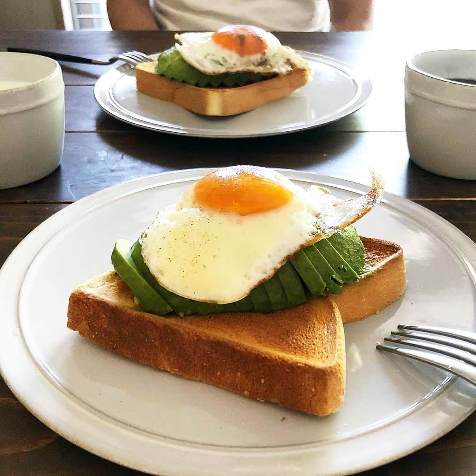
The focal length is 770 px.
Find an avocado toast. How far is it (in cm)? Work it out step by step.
Location: (248, 325)
Endpoints: (70, 317), (400, 293)
Apparent span = √((400 - 70)² + (317 - 293)²) = 331 px
Actual span ≈ 16.4 cm
Depth = focal length × actual span / apparent span = 770 × 16.4 / 331 = 38.2 cm
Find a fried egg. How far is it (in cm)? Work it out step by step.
Location: (242, 230)
Endpoints: (145, 262), (381, 184)
Apparent span = √((381 - 145)² + (262 - 184)²) = 249 px
Actual span ≈ 12.4 cm
Depth = focal length × actual span / apparent span = 770 × 12.4 / 249 = 38.3 cm
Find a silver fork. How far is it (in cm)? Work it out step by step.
Location: (72, 58)
Endpoints: (6, 50), (150, 60)
Apparent span = √((150 - 6)² + (60 - 50)²) = 144 px
Actual span ≈ 13.0 cm
Depth = focal length × actual span / apparent span = 770 × 13.0 / 144 = 69.5 cm
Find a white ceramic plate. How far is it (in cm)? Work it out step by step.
Location: (260, 122)
Endpoints: (105, 110), (366, 99)
Apparent span = √((366 - 105)² + (110 - 99)²) = 261 px
Actual span ≈ 20.4 cm
Depth = focal length × actual span / apparent span = 770 × 20.4 / 261 = 60.2 cm
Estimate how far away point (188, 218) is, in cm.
39.2
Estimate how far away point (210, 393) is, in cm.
36.1
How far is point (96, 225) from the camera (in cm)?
44.6
